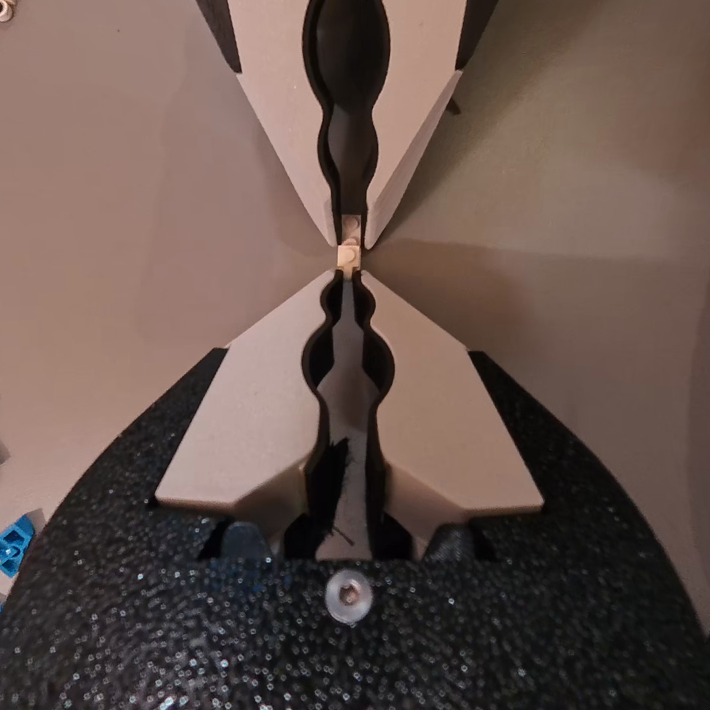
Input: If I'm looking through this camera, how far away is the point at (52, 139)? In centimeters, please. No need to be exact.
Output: 16 centimeters.
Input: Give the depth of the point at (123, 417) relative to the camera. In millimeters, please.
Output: 159 millimeters.
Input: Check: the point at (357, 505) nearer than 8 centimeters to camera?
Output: No.
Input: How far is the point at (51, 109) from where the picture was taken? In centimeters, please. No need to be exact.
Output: 16 centimeters.
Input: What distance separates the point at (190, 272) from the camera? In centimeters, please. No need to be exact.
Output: 16 centimeters.
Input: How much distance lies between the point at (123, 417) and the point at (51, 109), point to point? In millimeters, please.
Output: 133 millimeters.
